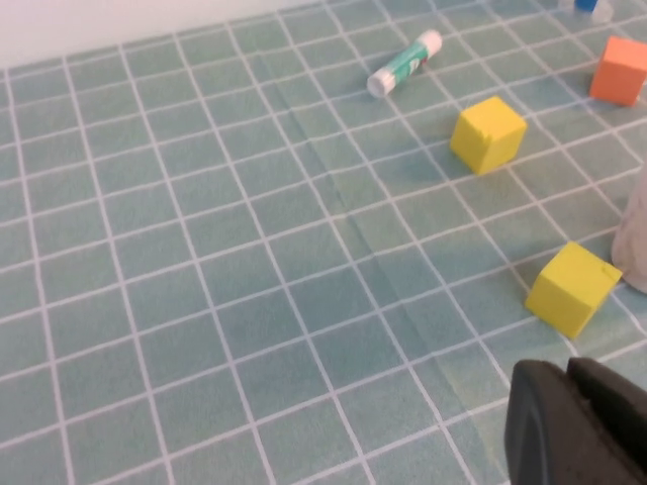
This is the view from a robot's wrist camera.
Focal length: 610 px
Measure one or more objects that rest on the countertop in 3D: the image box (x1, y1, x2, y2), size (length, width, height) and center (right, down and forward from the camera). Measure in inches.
1. yellow cube: [526, 241, 622, 338]; [1.5, 1.4, 1.5]; [5.9, 1.2, 14.8] in

